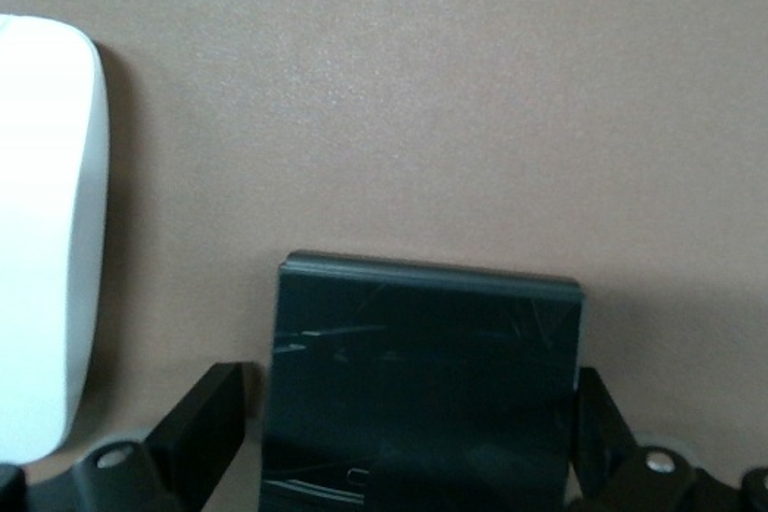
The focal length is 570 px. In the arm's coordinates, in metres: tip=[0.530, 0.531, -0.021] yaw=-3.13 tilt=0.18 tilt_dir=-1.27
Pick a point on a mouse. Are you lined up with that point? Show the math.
Mouse: at (40, 94)
Spot straight below the gripper: (410, 381)
Gap right in the image ≈ -0.079 m
Gap up in the image ≈ 0.077 m
Image right, in the arm's axes = (cos(yaw), sin(yaw)) = (cos(-3.13), sin(-3.13)) = (-1.000, -0.012)
Image up, in the arm's axes = (-sin(yaw), cos(yaw)) = (0.012, -1.000)
Move = gap right · image right + gap up · image up = -0.079 · (-1.000, -0.012) + 0.077 · (0.012, -1.000) = (0.080, -0.076) m
New position = tip + move = (0.530, 0.531) + (0.080, -0.076) = (0.610, 0.455) m
Distance to move = √(0.080² + (-0.076)²) = 0.110 m
Lined up (within 0.02 m)? 0.110 ≥ 0.02, so no
